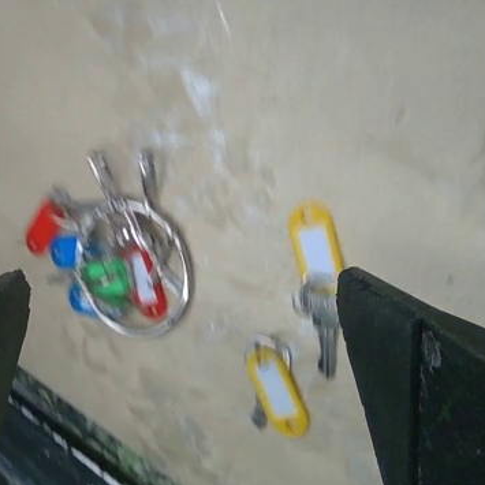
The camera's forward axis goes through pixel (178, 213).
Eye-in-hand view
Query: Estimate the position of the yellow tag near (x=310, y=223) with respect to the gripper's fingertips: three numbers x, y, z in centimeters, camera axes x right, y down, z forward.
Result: (6.7, -1.1, 11.6)
